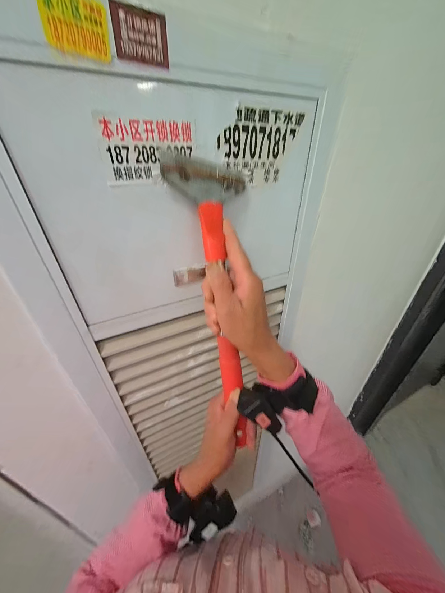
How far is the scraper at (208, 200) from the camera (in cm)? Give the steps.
Endpoints: (162, 153), (244, 446)
Real size ≈ 37.8 cm
Apparent size = √((244 − 162)² + (446 − 153)²) = 304 px
Focal length ≈ 210 px
Depth = focal length × real size ÷ apparent size = 210 × 37.8 ÷ 304 = 26.1 cm
